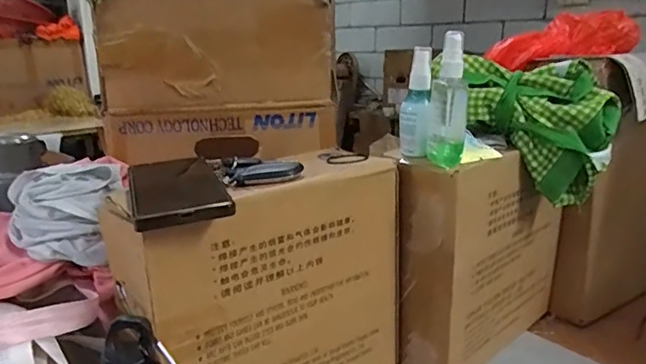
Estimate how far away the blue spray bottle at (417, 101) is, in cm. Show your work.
Edges: (419, 46), (410, 157)
Real size ≈ 12.2 cm
Size in the image = √((419 - 410)² + (157 - 46)²) = 111 px
Focal length ≈ 510 px
Distance from the camera = focal length × real size / size in the image = 510 × 12.2 / 111 = 56.1 cm
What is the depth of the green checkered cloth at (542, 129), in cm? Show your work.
Edges: (467, 124), (619, 124)
Real size ≈ 18.9 cm
Size in the image = 619 - 467 = 152 px
Distance from the camera = focal length × real size / size in the image = 510 × 18.9 / 152 = 63.4 cm
